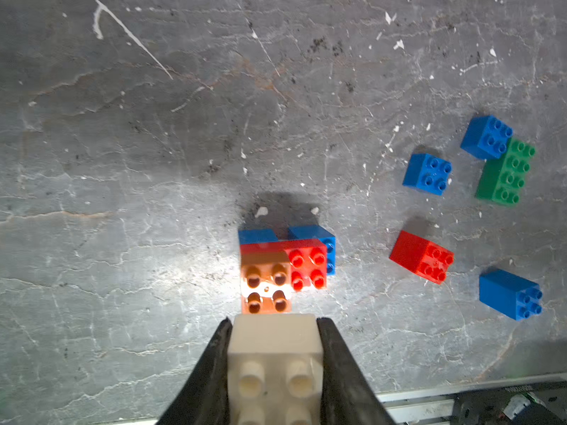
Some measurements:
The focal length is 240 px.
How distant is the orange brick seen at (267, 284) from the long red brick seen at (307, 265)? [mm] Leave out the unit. 41
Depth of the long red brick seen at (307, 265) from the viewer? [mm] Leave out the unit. 176
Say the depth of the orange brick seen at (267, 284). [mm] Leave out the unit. 147
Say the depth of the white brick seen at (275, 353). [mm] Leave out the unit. 75
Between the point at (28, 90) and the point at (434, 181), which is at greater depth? point at (434, 181)
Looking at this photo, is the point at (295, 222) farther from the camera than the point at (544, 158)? No.
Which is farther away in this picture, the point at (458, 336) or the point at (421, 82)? point at (458, 336)
